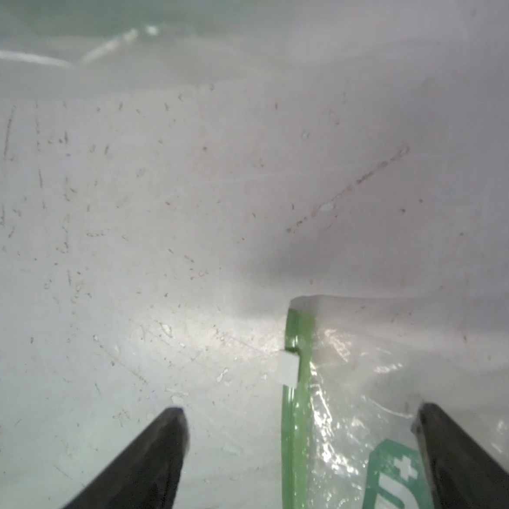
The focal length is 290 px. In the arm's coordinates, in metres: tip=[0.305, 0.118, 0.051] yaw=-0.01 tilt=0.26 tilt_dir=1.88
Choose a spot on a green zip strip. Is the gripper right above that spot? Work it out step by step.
Green zip strip: at (301, 321)
Where the gripper would land: (306, 357)
Gap right in the image ≈ -0.003 m
Gap up in the image ≈ 0.015 m
Image right, in the arm's axes = (cos(yaw), sin(yaw)) = (cos(-0.01), sin(-0.01)) = (1.000, -0.010)
Image up, in the arm's axes = (-sin(yaw), cos(yaw)) = (0.010, 1.000)
Move = gap right · image right + gap up · image up = -0.003 · (1.000, -0.010) + 0.015 · (0.010, 1.000) = (-0.003, 0.015) m
New position = tip + move = (0.305, 0.118) + (-0.003, 0.015) = (0.302, 0.133) m
Distance to move = √((-0.003)² + 0.015²) = 0.015 m
Lined up (within 0.02 m)? 0.015 < 0.02, so yes
